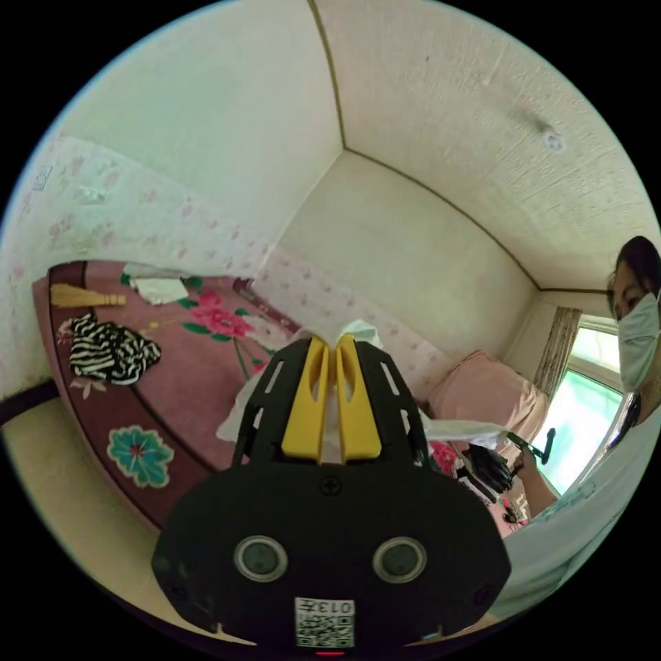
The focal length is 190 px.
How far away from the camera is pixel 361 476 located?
0.049m

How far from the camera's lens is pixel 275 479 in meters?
0.047

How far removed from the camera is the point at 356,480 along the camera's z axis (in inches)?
1.87

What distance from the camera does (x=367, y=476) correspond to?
0.049 metres

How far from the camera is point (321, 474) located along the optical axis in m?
0.049

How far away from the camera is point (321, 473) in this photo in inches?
1.95

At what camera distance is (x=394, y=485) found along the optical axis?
4.6 cm

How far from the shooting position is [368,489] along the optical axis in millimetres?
45

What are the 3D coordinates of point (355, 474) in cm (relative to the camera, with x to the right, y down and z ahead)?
(0.6, 4.2, 4.9)

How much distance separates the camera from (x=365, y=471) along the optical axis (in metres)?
0.050
